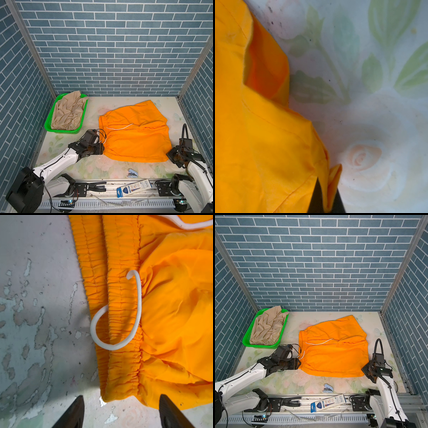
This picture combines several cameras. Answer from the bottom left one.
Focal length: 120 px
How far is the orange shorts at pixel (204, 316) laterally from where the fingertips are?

10.8 cm to the right.

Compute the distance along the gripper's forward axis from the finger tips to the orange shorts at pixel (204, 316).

Around 8.1 cm.

